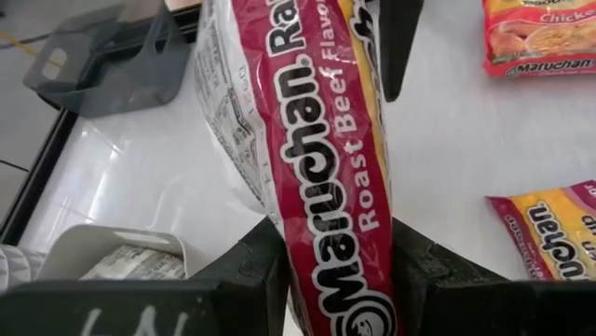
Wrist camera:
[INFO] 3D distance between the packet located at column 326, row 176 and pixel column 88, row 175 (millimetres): 454
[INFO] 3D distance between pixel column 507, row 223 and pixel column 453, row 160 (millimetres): 69
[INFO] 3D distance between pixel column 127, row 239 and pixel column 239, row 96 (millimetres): 259
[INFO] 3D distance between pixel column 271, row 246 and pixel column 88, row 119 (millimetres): 521
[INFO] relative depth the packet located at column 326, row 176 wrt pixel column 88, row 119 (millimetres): -403
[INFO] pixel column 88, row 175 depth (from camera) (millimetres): 410
